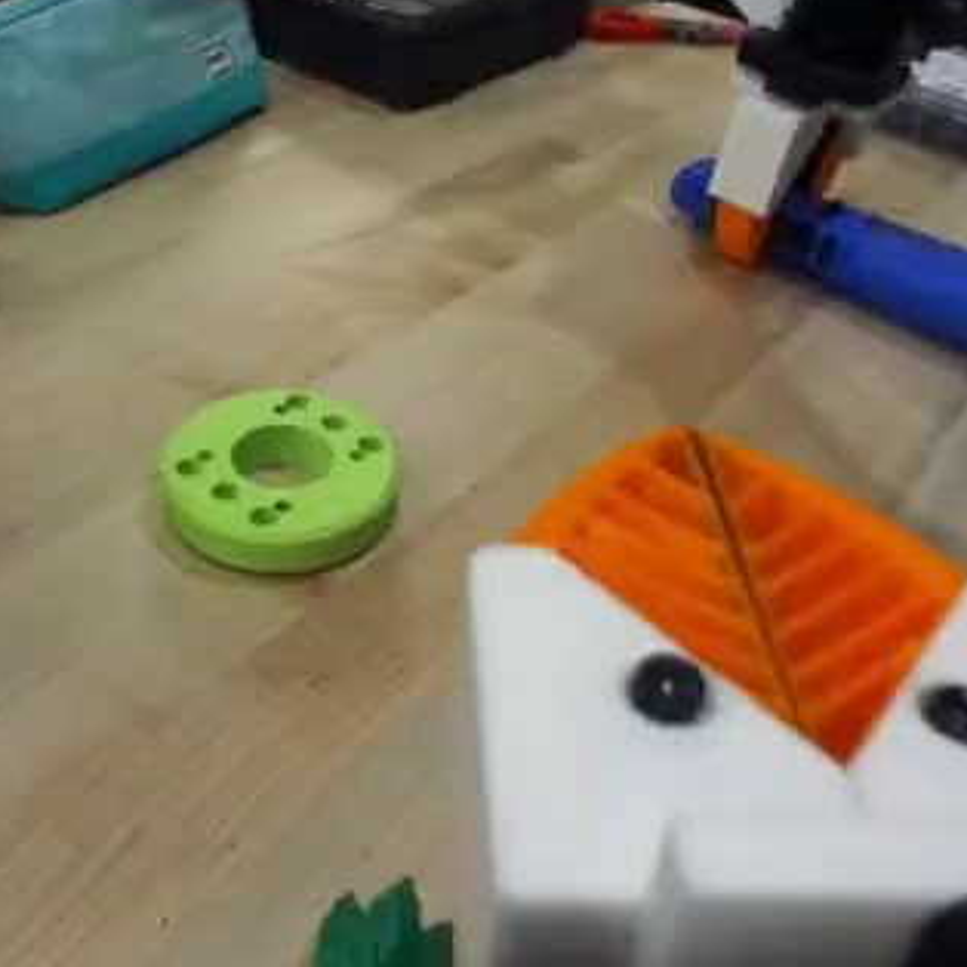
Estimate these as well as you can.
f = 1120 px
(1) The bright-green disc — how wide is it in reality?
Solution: 0.085 m
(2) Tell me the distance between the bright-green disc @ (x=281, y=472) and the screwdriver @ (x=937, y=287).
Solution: 0.332 m
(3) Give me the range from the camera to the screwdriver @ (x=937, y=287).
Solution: 0.541 m
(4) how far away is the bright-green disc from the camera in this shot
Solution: 0.437 m
